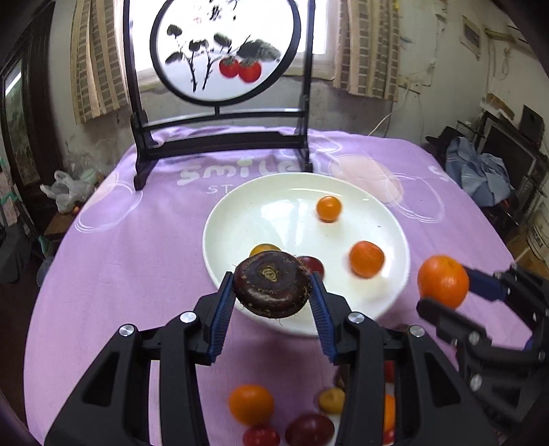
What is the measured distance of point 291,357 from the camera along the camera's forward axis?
6.74 inches

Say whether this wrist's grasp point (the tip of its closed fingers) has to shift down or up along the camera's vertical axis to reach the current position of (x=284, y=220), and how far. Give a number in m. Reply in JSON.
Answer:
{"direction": "up", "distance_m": 0.043}

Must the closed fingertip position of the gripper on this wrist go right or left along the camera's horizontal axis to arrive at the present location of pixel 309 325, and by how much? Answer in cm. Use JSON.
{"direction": "right", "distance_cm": 3.5}

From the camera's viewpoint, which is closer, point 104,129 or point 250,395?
point 250,395

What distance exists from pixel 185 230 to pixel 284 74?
884 mm

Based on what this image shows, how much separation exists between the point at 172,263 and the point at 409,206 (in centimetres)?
39.7

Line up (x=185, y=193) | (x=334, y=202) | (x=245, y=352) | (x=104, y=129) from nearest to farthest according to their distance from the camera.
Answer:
(x=245, y=352) → (x=334, y=202) → (x=185, y=193) → (x=104, y=129)

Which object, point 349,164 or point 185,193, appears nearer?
point 185,193

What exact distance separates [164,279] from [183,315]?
174 mm

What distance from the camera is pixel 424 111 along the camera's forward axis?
2.890 feet

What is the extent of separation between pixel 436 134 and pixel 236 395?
1572 millimetres

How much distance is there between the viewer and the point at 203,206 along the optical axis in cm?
31.2

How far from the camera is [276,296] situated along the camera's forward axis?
0.322 ft

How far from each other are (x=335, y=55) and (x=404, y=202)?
85.3 cm

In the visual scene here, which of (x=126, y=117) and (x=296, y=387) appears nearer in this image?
(x=296, y=387)

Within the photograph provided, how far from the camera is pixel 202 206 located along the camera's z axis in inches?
12.22

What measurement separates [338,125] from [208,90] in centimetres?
86.0

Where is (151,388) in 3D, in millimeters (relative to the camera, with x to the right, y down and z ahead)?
(-116, 157, 133)

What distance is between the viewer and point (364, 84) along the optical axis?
655mm

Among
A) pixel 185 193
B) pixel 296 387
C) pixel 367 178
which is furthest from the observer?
pixel 367 178

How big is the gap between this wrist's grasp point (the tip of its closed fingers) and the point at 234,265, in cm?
11.5

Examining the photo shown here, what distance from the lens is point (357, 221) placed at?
294 millimetres

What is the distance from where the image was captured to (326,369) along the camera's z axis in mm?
161

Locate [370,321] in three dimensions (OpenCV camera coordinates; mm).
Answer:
(40, 38, 72)

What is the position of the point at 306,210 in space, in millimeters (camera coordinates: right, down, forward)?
(52, -24, 309)

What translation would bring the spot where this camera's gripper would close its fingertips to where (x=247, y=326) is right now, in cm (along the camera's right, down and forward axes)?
(-2.3, 6.5, 6.2)

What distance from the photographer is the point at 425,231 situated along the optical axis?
0.945 feet
